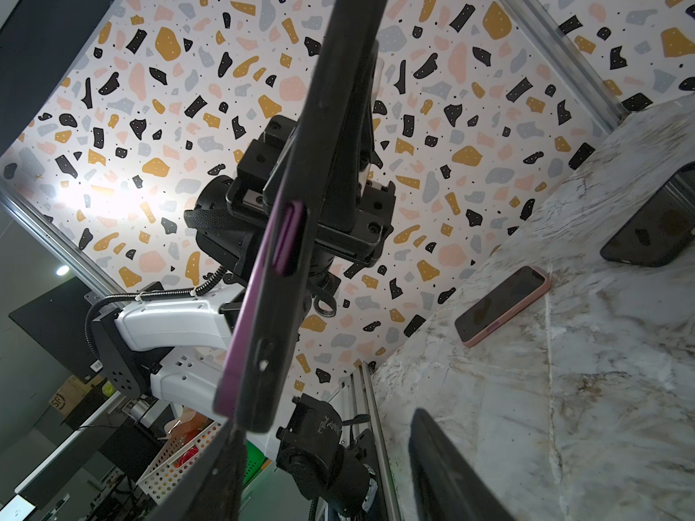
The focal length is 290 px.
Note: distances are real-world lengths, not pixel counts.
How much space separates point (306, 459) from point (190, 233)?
0.534 m

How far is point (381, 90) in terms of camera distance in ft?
2.120

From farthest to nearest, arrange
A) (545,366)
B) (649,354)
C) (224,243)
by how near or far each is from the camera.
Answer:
(545,366) > (649,354) > (224,243)

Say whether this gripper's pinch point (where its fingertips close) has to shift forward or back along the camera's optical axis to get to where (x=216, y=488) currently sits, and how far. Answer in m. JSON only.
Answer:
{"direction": "back", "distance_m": 0.027}

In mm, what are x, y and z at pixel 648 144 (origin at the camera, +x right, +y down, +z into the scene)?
(473, -172, 492)

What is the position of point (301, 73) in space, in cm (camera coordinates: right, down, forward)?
(-10.4, -38.8, 63.9)

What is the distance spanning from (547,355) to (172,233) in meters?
0.737

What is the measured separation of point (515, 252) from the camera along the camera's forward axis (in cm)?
56.0

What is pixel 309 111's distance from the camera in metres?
0.079

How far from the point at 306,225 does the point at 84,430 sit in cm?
87.9

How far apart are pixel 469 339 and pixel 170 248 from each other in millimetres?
658

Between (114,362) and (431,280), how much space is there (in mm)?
599

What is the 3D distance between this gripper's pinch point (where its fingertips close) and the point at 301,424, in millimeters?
316

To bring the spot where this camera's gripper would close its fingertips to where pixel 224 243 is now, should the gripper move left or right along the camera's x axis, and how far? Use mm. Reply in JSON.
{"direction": "left", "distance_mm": 101}

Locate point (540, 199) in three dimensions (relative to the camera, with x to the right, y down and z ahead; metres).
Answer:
(0.426, -0.128, 0.677)

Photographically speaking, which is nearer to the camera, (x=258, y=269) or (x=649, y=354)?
(x=258, y=269)

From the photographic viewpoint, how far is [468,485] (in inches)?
2.59

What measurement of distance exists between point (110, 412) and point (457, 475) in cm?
91.0

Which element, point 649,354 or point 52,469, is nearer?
point 649,354

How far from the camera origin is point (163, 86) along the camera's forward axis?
0.637m

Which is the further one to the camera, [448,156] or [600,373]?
[448,156]

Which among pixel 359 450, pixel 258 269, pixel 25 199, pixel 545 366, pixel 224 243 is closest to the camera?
pixel 258 269

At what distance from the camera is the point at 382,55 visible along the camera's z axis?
63.6 centimetres

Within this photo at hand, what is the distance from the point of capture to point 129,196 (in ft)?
2.147

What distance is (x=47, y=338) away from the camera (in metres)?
0.645

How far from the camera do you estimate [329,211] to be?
0.505 feet

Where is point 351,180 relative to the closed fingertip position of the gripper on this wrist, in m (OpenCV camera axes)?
(0.009, -0.086, 0.048)
